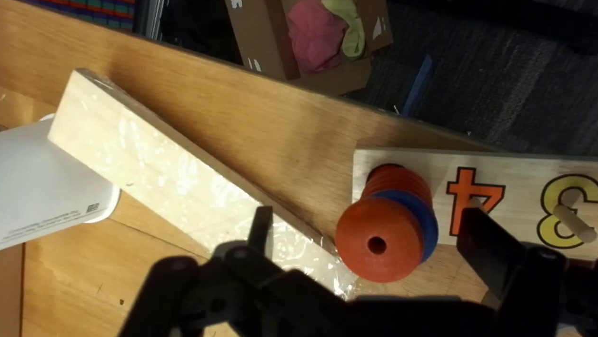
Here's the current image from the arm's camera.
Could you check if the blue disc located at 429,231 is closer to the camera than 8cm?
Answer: no
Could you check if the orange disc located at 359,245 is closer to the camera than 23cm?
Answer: yes
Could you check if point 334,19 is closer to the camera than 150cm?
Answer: yes
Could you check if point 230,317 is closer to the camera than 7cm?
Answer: no
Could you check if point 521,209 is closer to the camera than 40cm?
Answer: yes
